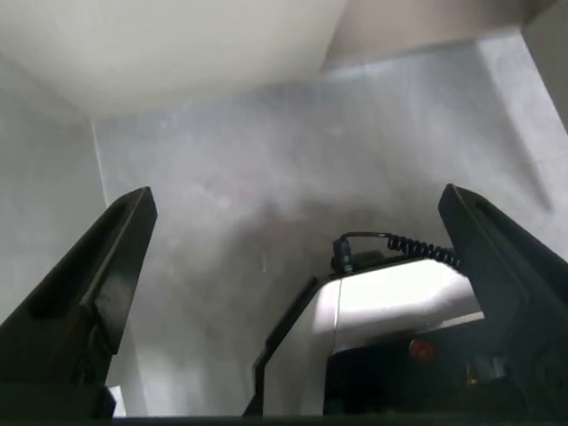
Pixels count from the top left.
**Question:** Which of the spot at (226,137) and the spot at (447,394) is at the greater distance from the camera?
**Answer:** spot at (226,137)

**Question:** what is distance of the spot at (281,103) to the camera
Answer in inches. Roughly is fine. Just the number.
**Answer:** 30

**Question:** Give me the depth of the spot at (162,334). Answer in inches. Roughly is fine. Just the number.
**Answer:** 28

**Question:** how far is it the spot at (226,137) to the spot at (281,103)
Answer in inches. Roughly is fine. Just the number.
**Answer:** 5

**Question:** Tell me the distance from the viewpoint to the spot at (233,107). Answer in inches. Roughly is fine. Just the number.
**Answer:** 30

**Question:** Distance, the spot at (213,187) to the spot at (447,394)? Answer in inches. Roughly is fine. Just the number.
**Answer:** 21

